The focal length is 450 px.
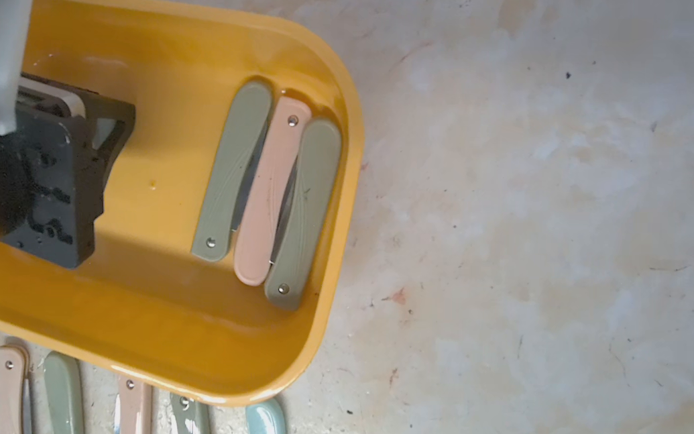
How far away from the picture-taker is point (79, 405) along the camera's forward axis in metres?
0.266

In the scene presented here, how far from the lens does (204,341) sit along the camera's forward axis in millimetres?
236

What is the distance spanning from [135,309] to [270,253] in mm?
85

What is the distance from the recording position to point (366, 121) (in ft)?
0.827

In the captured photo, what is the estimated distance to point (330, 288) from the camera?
0.642ft

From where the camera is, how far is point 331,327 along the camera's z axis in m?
0.261

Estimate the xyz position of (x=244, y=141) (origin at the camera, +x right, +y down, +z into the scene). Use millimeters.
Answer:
(-58, -39, 243)

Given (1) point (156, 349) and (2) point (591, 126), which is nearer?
(1) point (156, 349)

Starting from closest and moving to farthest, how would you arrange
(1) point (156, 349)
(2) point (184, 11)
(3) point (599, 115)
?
(2) point (184, 11), (1) point (156, 349), (3) point (599, 115)

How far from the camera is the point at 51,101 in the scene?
0.163 m

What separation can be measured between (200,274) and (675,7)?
0.873 ft

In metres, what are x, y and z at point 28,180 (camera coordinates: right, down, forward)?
(-0.133, -0.014, 0.166)

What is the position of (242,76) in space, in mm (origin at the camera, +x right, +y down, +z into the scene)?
(-60, -74, 245)

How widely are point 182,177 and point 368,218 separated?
111mm

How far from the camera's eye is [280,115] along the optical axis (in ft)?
0.790

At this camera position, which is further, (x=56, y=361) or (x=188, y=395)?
(x=56, y=361)

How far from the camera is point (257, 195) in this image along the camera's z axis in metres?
0.244

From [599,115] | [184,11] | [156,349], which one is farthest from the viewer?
[599,115]

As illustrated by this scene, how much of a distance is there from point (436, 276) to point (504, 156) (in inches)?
2.64

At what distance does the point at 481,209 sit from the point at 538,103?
56 millimetres

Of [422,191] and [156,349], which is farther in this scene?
[422,191]

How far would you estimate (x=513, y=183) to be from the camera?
9.86 inches

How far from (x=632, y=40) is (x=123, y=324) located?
0.286 m
